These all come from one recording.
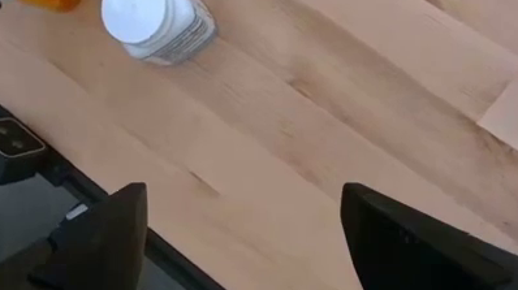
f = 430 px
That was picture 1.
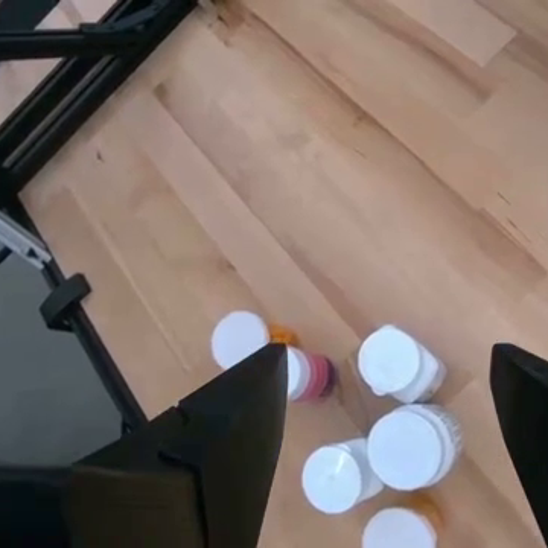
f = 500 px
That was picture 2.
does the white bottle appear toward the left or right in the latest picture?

right

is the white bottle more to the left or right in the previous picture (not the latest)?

left

